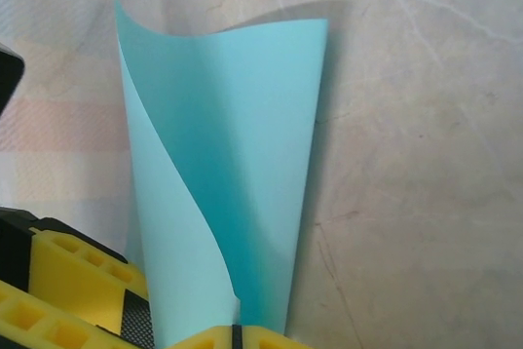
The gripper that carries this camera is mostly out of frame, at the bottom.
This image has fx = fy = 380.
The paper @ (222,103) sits 6 centimetres from the gripper's fingertips.
